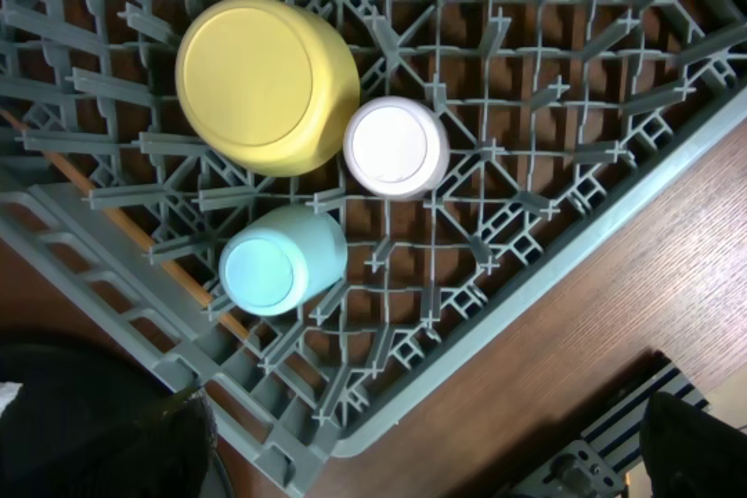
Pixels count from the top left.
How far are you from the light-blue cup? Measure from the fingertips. around 205 millimeters
